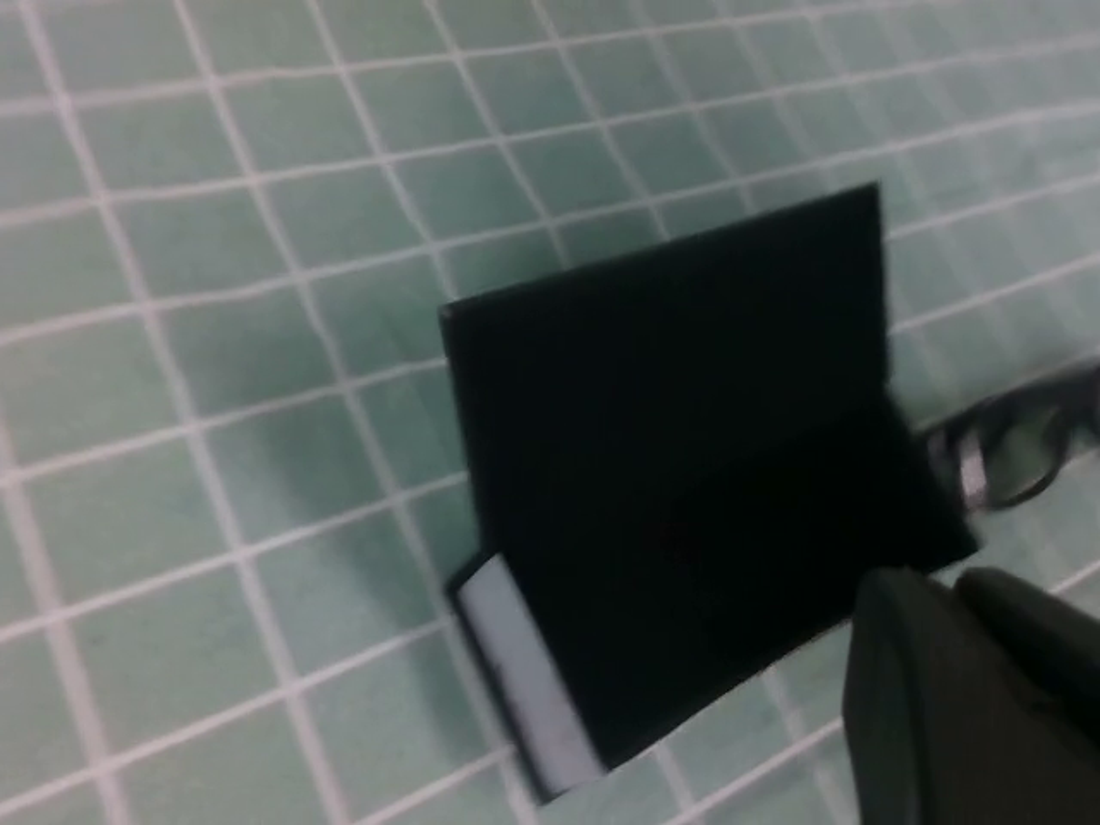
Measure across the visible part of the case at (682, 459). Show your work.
True size: about 12.2 cm
Edges: (625, 257), (745, 678)
Apparent size = sqrt((745 - 625)^2 + (678 - 257)^2) = 438 px
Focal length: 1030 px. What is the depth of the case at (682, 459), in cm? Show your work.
Distance = focal length * true size / apparent size = 1030 * 12.2 / 438 = 28.7 cm
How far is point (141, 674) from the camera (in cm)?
26.4
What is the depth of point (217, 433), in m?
0.299
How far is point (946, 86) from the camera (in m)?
0.508
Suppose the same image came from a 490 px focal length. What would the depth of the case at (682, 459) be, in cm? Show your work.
Distance = focal length * true size / apparent size = 490 * 12.2 / 438 = 13.6 cm
